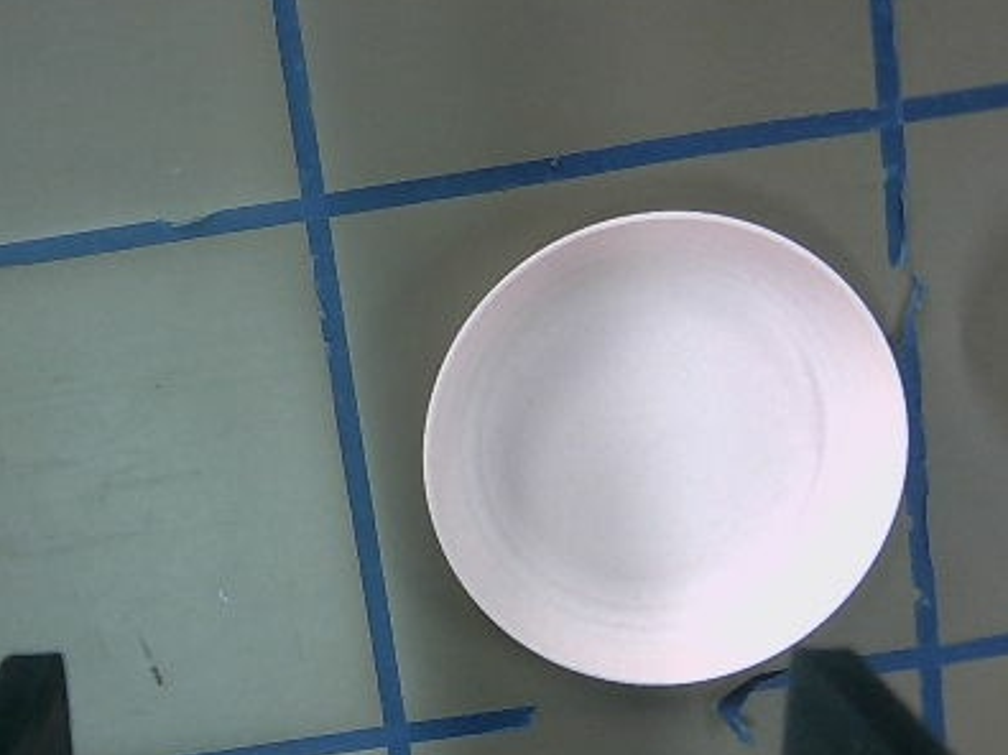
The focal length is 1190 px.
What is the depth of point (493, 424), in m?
0.500
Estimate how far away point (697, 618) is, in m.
0.510
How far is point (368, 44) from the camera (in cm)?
48.3
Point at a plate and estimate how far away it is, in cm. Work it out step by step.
Position in the image: (667, 447)
Opposite edges: (424, 448), (907, 448)
Apparent size = 907 - 424 = 483 px
Actual size ≈ 19.6 cm
Distance = focal length × actual size / apparent size = 1190 × 19.6 / 483 = 48.3 cm
